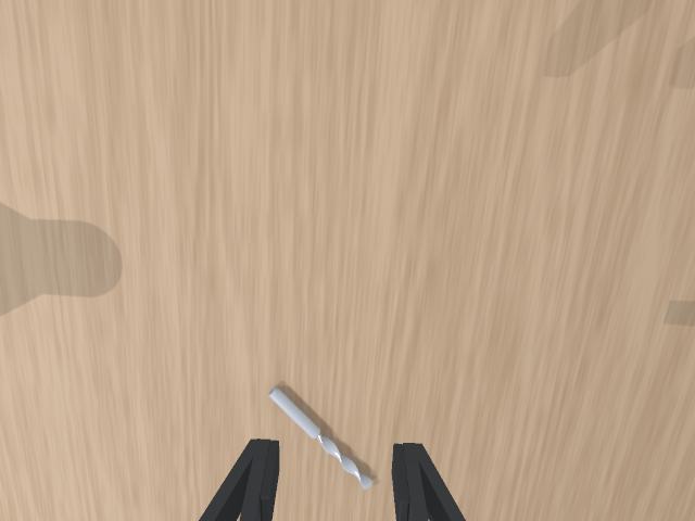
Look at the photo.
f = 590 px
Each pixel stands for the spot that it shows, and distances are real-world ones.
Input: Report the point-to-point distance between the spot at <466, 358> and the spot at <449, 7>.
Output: 0.140 meters
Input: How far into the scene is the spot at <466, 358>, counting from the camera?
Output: 0.255 meters
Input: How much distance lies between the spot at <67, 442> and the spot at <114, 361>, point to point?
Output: 0.055 meters
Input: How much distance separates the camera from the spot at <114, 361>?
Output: 0.266 meters
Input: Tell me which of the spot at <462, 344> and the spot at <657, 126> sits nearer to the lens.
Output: the spot at <657, 126>
